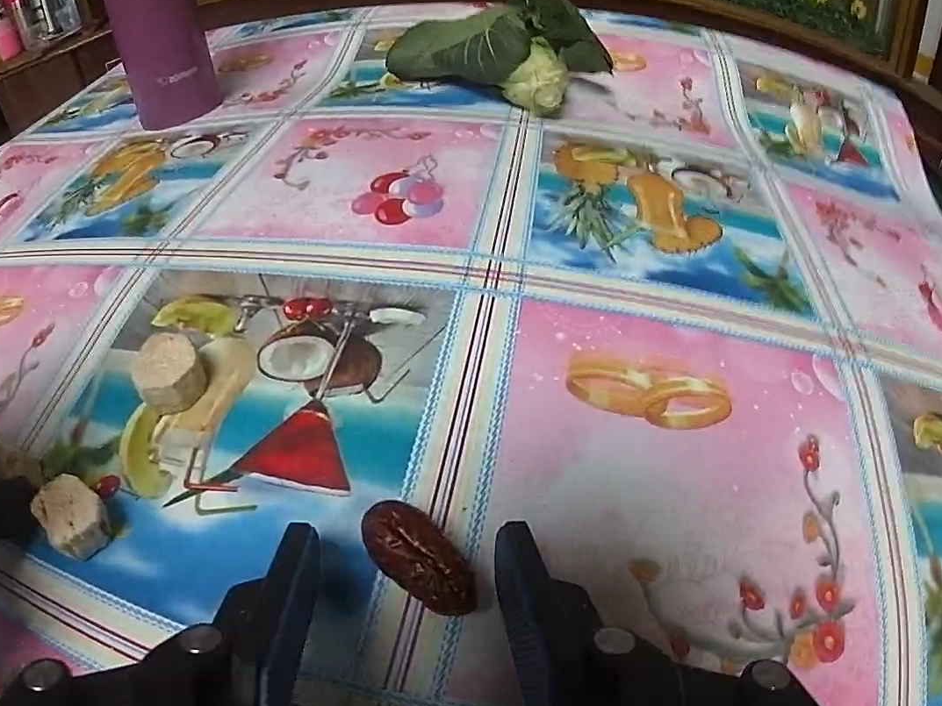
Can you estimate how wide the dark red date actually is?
0.016 meters
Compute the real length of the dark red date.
0.033 meters
